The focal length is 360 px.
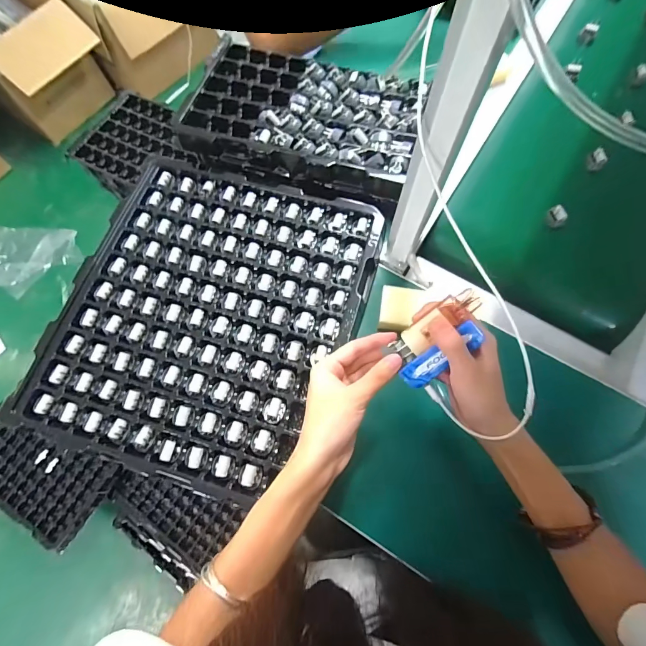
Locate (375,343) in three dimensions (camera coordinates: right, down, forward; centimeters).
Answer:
(5.0, 1.9, 34.5)

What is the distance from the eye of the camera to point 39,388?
0.422 m

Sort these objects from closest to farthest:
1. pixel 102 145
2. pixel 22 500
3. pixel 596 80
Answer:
pixel 596 80
pixel 102 145
pixel 22 500

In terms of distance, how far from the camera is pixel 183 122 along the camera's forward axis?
51.1 cm

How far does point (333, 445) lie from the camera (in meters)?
0.299

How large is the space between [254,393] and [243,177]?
30.9cm

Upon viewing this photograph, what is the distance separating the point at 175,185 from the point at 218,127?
0.337ft

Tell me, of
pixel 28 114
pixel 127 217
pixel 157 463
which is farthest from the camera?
pixel 28 114

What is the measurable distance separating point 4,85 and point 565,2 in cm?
172.9

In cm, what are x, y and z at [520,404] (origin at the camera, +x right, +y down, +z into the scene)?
(25.2, 10.4, 46.2)

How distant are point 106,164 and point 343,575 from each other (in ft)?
2.786

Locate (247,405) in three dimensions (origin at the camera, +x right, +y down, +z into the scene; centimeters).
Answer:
(-8.7, 9.6, 42.0)

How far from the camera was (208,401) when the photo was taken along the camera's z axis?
1.383 ft

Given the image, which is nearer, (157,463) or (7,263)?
(157,463)

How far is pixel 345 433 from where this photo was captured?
11.99 inches

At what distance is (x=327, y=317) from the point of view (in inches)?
17.79

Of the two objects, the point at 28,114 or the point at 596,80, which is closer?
the point at 596,80

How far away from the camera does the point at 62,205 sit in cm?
153.8

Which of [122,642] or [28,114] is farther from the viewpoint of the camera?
[28,114]

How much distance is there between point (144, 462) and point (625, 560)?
0.463 metres

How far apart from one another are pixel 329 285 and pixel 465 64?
26.9 cm

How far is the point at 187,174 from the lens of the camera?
1.726ft

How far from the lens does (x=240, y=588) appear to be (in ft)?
0.968
